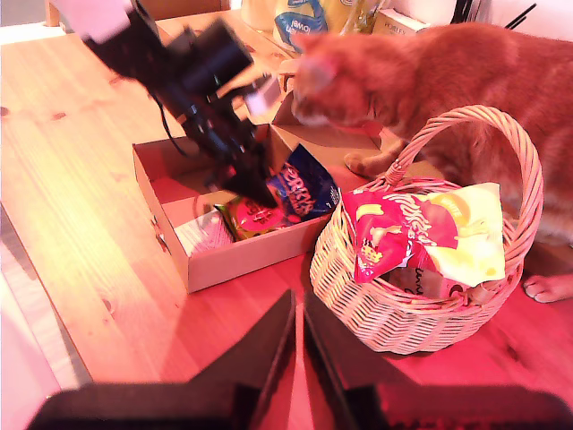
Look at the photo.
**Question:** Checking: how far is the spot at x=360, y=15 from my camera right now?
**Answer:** 77 cm

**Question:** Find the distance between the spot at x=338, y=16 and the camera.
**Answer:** 77 cm

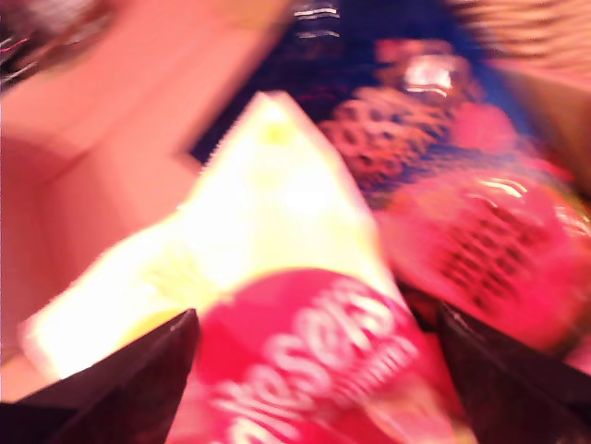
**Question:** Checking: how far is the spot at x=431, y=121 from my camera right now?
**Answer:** 15 cm

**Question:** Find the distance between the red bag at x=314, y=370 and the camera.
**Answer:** 12 cm

